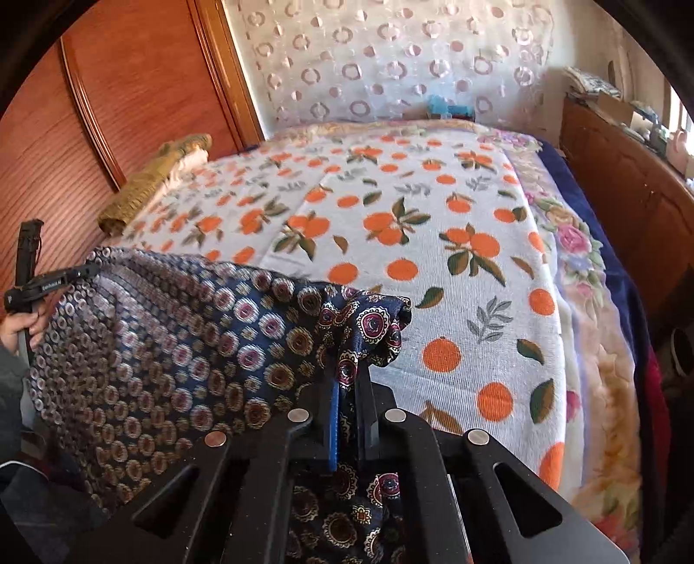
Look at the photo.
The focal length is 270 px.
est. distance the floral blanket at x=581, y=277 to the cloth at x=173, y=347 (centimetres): 65.3
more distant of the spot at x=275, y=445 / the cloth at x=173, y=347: cloth at x=173, y=347
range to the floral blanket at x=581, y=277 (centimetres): 41.0
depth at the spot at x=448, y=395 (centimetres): 11.7
